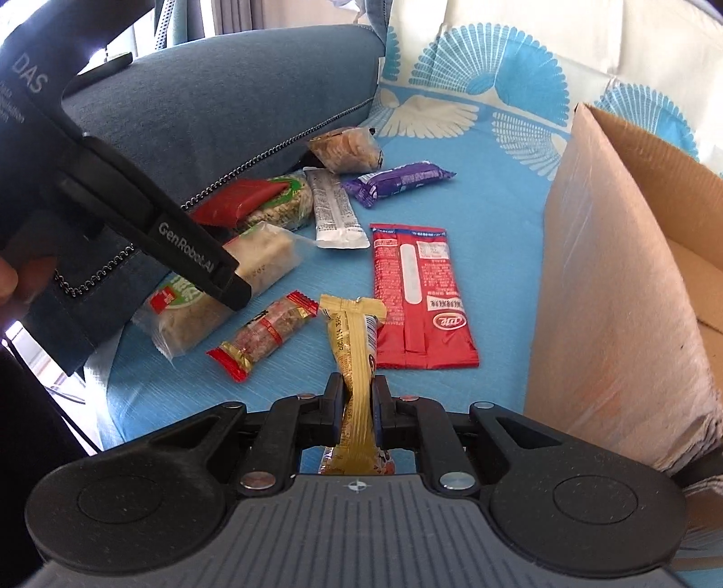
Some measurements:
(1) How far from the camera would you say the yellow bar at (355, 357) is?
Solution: 0.144m
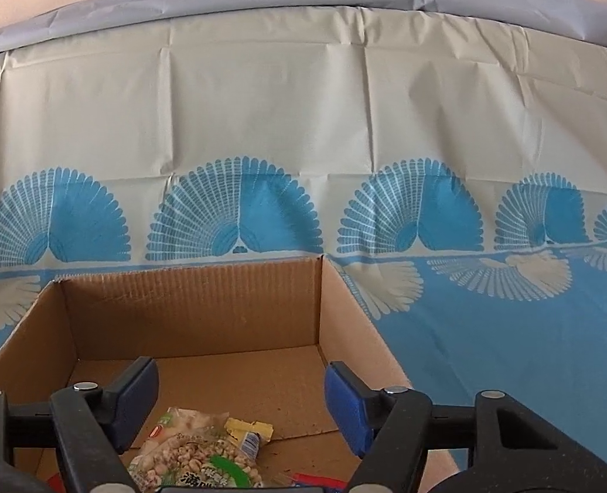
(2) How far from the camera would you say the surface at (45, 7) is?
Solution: 0.685m
